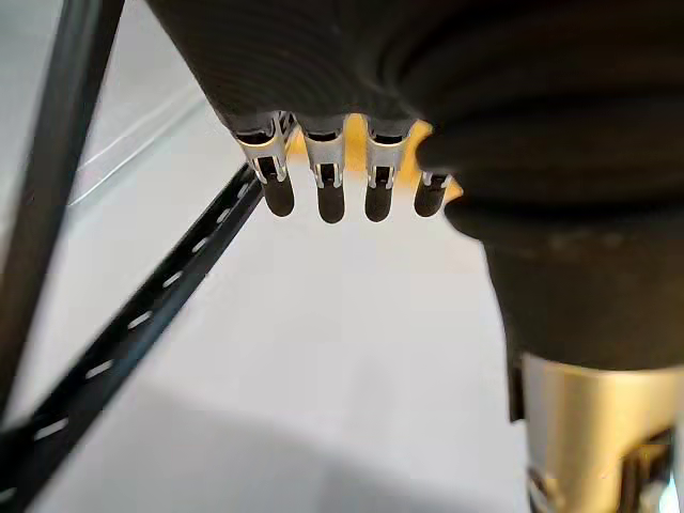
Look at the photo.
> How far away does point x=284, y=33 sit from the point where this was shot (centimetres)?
5.2 centimetres
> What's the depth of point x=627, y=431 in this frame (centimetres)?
5.2 centimetres
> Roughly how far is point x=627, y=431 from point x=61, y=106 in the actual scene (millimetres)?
169 millimetres
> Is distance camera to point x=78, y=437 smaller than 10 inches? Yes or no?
Yes
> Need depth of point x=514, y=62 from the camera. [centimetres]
4.1 centimetres
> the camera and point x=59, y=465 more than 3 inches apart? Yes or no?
Yes
